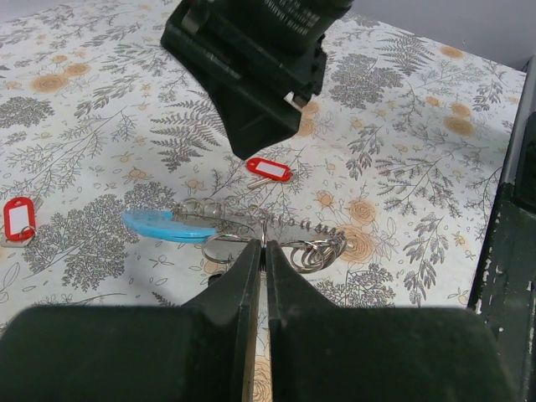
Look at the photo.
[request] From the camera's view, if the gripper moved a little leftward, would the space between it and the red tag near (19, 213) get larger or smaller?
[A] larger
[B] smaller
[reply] [B] smaller
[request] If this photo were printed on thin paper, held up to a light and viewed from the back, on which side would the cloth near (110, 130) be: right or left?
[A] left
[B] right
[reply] [B] right
